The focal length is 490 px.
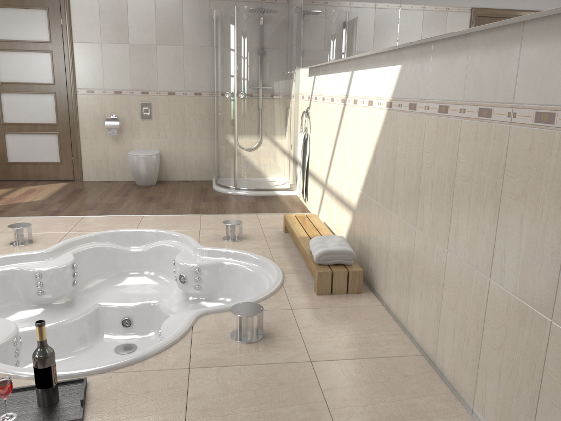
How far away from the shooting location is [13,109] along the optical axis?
553 centimetres

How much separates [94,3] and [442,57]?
467 cm

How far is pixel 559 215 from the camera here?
50.6 inches

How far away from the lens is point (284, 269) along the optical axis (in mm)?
3067

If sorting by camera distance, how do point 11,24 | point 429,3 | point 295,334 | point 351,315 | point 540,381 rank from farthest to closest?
point 11,24 > point 351,315 > point 295,334 > point 429,3 > point 540,381

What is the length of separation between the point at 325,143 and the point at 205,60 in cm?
247

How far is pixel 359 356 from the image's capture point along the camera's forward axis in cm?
208

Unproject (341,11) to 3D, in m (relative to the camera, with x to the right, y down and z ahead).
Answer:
(0.39, -1.26, 3.08)

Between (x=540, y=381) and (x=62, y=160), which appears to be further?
(x=62, y=160)

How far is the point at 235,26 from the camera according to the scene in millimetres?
4850

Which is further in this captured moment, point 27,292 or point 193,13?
point 193,13

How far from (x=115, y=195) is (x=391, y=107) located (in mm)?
3452

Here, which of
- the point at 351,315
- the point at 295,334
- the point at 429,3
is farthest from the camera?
the point at 351,315

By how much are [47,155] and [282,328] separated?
14.9ft

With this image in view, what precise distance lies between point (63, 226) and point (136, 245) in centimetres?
64

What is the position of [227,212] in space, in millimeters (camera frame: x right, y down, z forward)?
(-483, 23, 4443)

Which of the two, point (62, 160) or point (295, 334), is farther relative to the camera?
point (62, 160)

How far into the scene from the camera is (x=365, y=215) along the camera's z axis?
2919 millimetres

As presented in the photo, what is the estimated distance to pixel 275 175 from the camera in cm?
521

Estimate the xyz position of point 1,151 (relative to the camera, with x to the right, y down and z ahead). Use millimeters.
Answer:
(-3218, -685, 5601)

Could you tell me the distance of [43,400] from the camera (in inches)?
66.1

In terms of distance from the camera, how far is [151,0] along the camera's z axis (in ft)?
17.8

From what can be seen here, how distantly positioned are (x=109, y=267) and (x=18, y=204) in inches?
59.9
